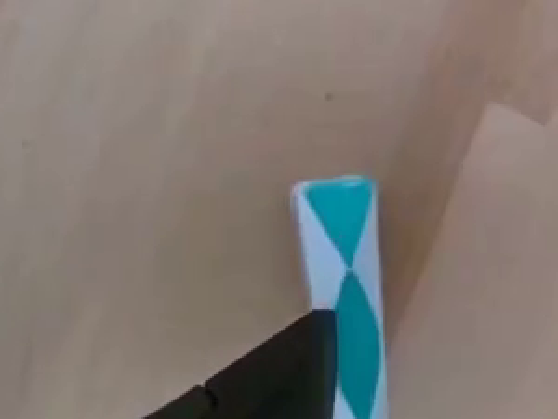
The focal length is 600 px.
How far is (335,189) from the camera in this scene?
11.4cm

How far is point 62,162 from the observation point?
119mm

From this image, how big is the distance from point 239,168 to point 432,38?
4.6 cm

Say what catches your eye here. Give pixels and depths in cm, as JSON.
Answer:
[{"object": "teal-and-white patterned handle", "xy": [343, 285], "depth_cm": 11.7}]

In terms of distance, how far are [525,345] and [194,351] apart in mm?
71

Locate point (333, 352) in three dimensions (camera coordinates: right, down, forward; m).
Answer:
(0.010, 0.025, 0.106)

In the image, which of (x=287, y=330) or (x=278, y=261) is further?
(x=278, y=261)

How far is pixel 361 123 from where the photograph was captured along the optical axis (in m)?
0.119

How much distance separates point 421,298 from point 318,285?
0.024 metres

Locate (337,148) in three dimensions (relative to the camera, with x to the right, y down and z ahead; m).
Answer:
(0.012, -0.012, 0.120)

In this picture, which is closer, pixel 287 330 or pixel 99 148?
pixel 287 330

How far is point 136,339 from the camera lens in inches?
4.87

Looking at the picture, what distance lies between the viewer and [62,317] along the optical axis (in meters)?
0.122

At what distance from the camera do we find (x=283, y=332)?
0.095 metres

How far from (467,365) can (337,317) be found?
3.4 centimetres

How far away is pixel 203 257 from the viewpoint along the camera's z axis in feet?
0.399

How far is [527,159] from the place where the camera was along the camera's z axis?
0.121m

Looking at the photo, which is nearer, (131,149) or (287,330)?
(287,330)
